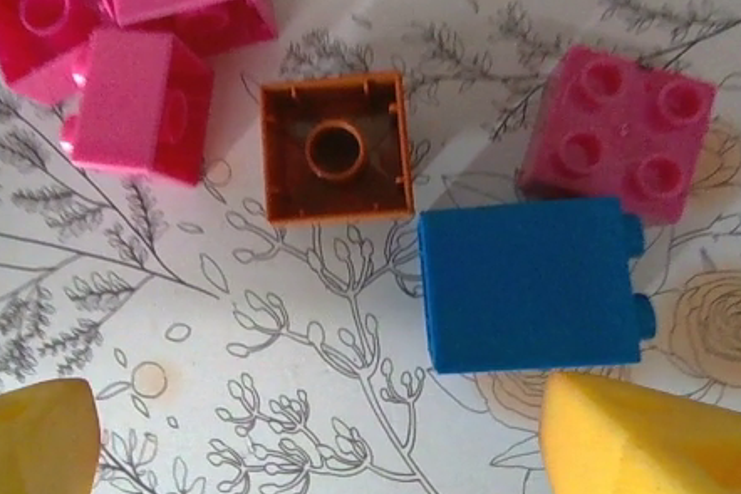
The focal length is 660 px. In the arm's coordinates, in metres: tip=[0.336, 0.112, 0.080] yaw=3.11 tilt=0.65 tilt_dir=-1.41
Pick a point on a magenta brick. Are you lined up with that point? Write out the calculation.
Magenta brick: at (145, 84)
Spot straight below the gripper: (358, 360)
Error right in the picture ~ -0.042 m
Error up in the picture ~ 0.062 m
Picture right, in the arm's axes = (cos(yaw), sin(yaw)) = (cos(3.11), sin(3.11)) = (-1.000, 0.032)
Picture up, in the arm's axes = (-sin(yaw), cos(yaw)) = (-0.032, -1.000)
Move = error right * picture right + error up * picture up = -0.042 * (-1.000, 0.032) + 0.062 * (-0.032, -1.000) = (0.040, -0.063) m
Goal = tip + move = (0.336, 0.112) + (0.040, -0.063) = (0.376, 0.049) m
Distance to move = sqrt(0.040**2 + (-0.063)**2) = 0.075 m
Lined up (within 0.02 m)? 0.075 >= 0.02, so no
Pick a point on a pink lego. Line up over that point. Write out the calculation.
Pink lego: at (621, 126)
Spot straight below the gripper: (358, 360)
Error right in the picture ~ 0.059 m
Error up in the picture ~ 0.050 m
Picture right, in the arm's axes = (cos(yaw), sin(yaw)) = (cos(3.11), sin(3.11)) = (-1.000, 0.032)
Picture up, in the arm's axes = (-sin(yaw), cos(yaw)) = (-0.032, -1.000)
Move = error right * picture right + error up * picture up = 0.059 * (-1.000, 0.032) + 0.050 * (-0.032, -1.000) = (-0.061, -0.048) m
Goal = tip + move = (0.336, 0.112) + (-0.061, -0.048) = (0.275, 0.064) m
Distance to move = sqrt((-0.061)**2 + (-0.048)**2) = 0.078 m
Lined up before moving (within 0.02 m)? 0.078 >= 0.02, so no
